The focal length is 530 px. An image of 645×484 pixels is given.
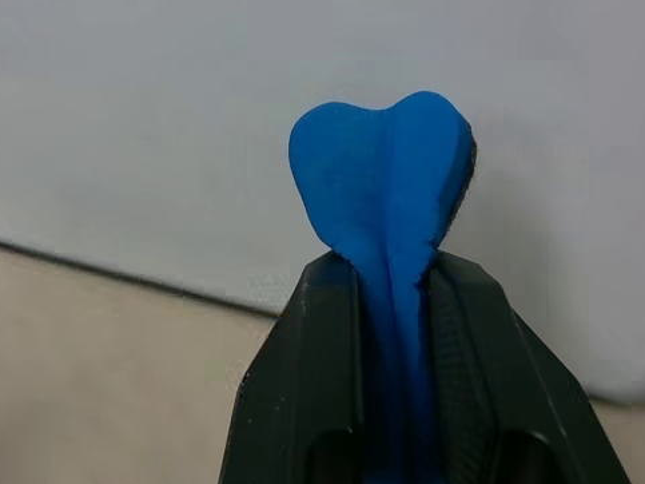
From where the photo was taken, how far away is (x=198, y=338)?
18.1 centimetres

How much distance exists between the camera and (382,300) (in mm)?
80

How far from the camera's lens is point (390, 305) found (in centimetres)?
8.0

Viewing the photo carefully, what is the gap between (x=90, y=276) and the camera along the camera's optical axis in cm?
19.2

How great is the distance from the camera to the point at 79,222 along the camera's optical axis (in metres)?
0.180

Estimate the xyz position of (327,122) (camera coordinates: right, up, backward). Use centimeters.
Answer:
(0.1, 2.3, -10.0)

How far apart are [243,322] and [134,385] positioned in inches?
1.57

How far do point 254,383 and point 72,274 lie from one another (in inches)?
5.88

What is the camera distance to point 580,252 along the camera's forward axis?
0.471ft

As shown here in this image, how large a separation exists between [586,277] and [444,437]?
3.78 inches

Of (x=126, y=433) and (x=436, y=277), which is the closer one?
(x=436, y=277)

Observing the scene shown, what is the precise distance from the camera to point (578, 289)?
0.153 metres

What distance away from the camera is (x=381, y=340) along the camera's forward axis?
0.079 m

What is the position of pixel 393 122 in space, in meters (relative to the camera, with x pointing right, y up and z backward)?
(0.013, 0.022, -0.097)

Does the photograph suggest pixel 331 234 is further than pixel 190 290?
No

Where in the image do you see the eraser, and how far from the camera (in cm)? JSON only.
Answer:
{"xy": [386, 175], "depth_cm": 9.5}

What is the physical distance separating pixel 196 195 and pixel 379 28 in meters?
0.075
